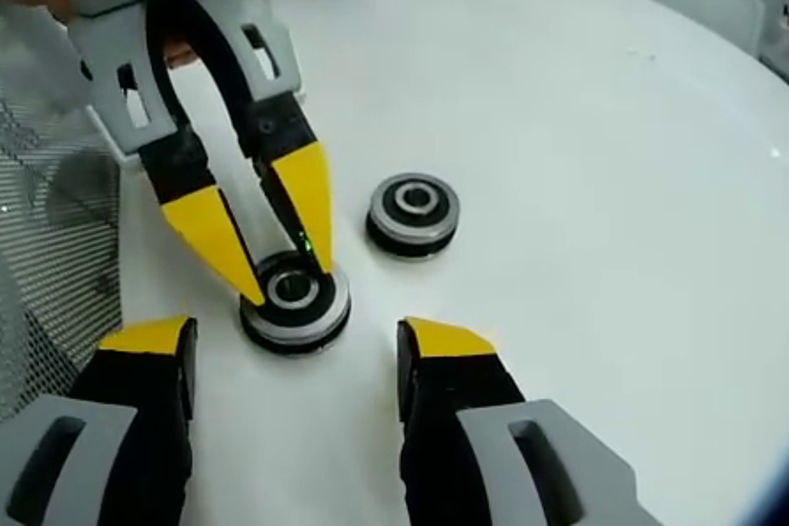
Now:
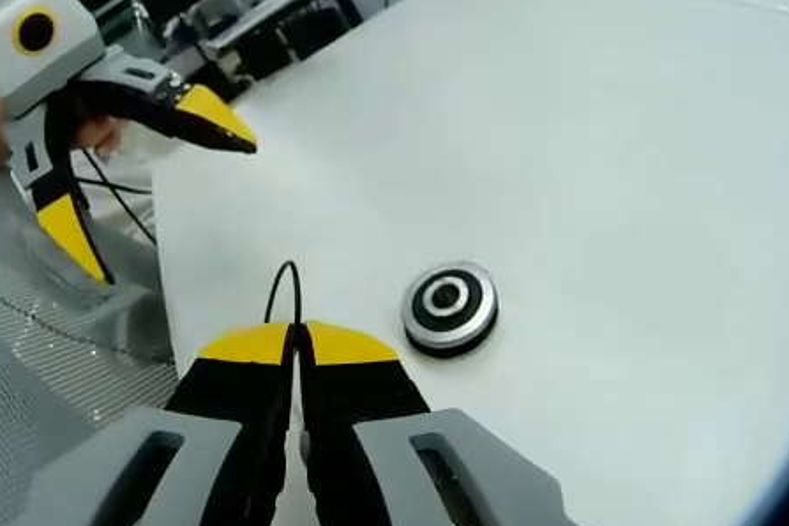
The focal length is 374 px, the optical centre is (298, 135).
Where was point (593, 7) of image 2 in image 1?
[602, 53]
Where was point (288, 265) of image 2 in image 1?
hidden
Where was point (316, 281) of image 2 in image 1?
hidden
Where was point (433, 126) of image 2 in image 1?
[430, 75]
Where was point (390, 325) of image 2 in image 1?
[352, 215]
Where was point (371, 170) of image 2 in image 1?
[363, 88]
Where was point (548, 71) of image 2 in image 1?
[544, 78]
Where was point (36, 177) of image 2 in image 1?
moved
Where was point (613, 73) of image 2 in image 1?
[599, 105]
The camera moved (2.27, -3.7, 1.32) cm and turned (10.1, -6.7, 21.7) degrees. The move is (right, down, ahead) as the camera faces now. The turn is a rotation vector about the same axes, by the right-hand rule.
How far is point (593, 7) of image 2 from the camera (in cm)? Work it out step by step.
Match in image 1: (602, 53)
Lens distortion: too large to triangulate
Estimated depth: about 29.5 cm
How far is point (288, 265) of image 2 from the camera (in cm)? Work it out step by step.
Match in image 1: hidden, so can't triangulate
Estimated depth: about 23.3 cm
